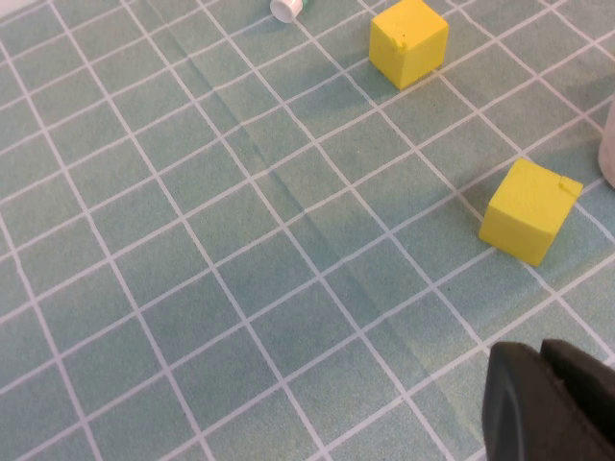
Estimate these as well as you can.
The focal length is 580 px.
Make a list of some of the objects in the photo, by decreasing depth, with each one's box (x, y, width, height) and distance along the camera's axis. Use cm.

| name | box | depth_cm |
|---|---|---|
| yellow cube | [369, 0, 80, 89] | 35.7 |
| yellow cube | [480, 158, 103, 108] | 29.0 |

